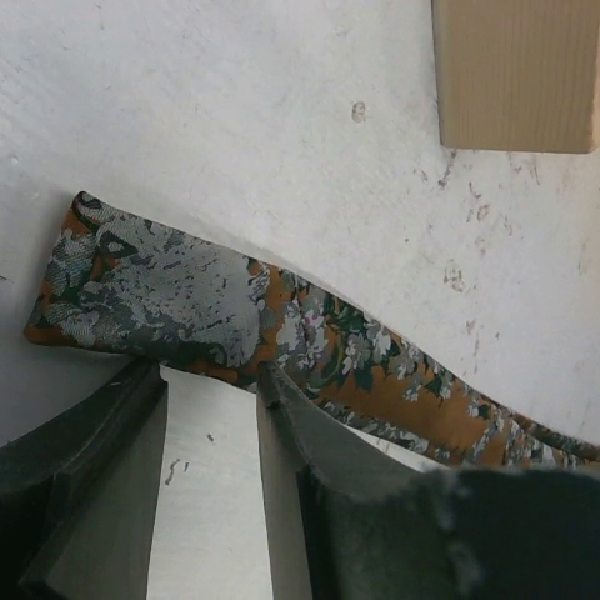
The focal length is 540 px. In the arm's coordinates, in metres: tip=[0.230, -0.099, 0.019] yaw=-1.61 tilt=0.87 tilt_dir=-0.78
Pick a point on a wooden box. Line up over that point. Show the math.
Wooden box: at (554, 68)
Where the gripper would land: (206, 367)
Gap right in the image ≈ 0.110 m
Gap up in the image ≈ 0.083 m
Image right, in the arm's axes = (cos(yaw), sin(yaw)) = (cos(-1.61), sin(-1.61)) = (-0.039, -0.999)
Image up, in the arm's axes = (-sin(yaw), cos(yaw)) = (0.999, -0.039)
Move = gap right × image right + gap up × image up = 0.110 × (-0.039, -0.999) + 0.083 × (0.999, -0.039) = (0.079, -0.113) m
New position = tip + move = (0.230, -0.099) + (0.079, -0.113) = (0.309, -0.212) m
Length of the move = √(0.079² + (-0.113)²) = 0.138 m
Lined up to begin with (within 0.02 m)? 0.138 ≥ 0.02, so no
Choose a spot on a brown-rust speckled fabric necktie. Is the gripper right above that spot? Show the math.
Brown-rust speckled fabric necktie: at (153, 294)
Where the gripper would land: (206, 367)
Gap right in the image ≈ -0.015 m
Gap up in the image ≈ 0.023 m
Image right, in the arm's axes = (cos(yaw), sin(yaw)) = (cos(-1.61), sin(-1.61)) = (-0.039, -0.999)
Image up, in the arm's axes = (-sin(yaw), cos(yaw)) = (0.999, -0.039)
Move = gap right × image right + gap up × image up = -0.015 × (-0.039, -0.999) + 0.023 × (0.999, -0.039) = (0.024, 0.014) m
New position = tip + move = (0.230, -0.099) + (0.024, 0.014) = (0.254, -0.085) m
Length of the move = √(0.024² + 0.014²) = 0.028 m
Lined up (within 0.02 m)? 0.028 ≥ 0.02, so no
